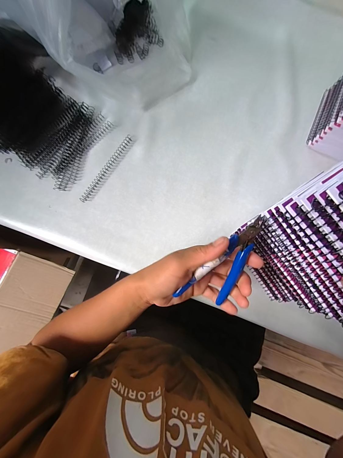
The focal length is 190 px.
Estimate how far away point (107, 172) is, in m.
0.363
